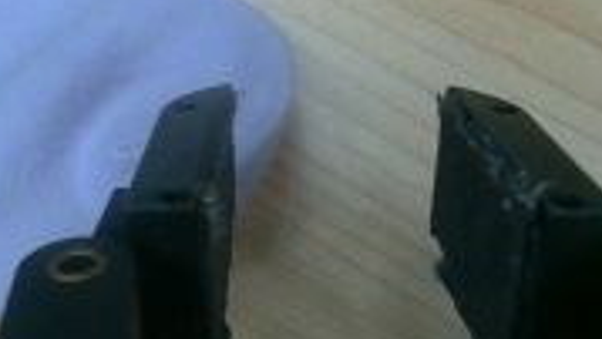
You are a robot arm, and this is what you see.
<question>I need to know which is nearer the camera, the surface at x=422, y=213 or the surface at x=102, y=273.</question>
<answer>The surface at x=102, y=273</answer>
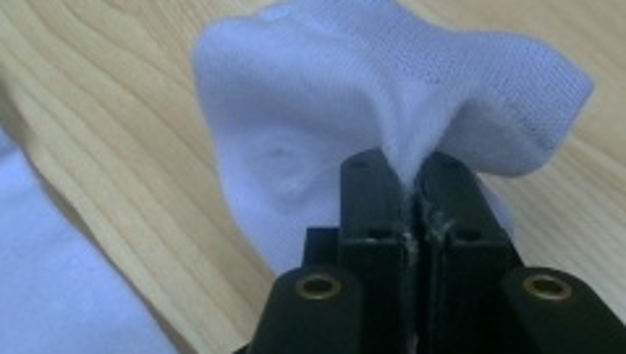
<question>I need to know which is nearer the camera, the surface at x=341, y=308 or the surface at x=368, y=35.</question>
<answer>The surface at x=341, y=308</answer>
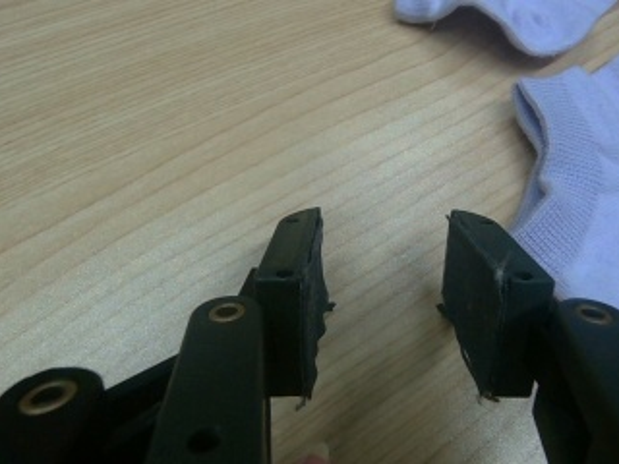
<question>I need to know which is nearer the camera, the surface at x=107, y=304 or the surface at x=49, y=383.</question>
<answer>The surface at x=49, y=383</answer>
